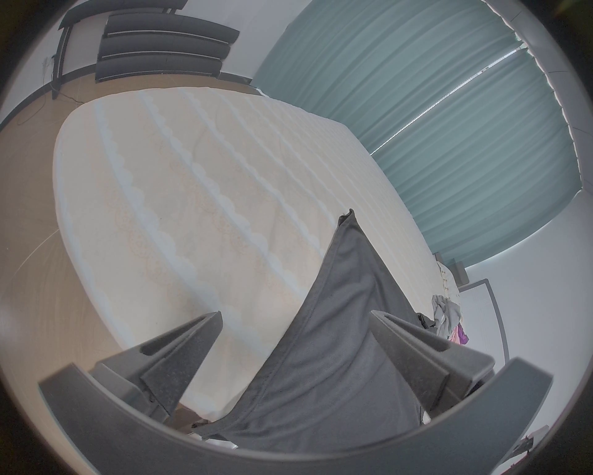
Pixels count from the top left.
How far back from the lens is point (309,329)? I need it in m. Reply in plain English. Close to 0.168 metres.
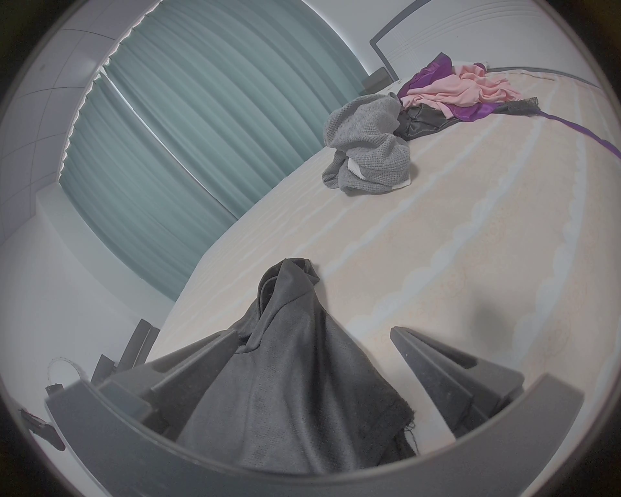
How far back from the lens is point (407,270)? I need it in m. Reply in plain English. Close to 0.119 metres.
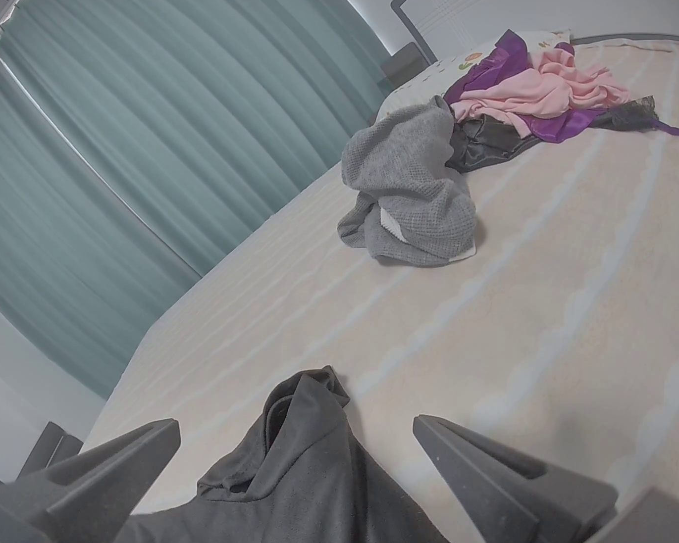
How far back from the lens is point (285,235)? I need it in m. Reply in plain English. Close to 0.671 metres.
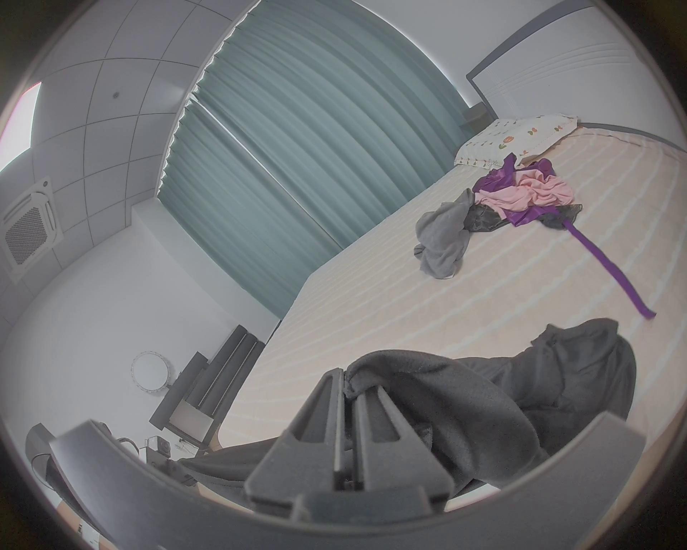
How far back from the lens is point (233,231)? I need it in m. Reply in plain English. Close to 2.064 metres.
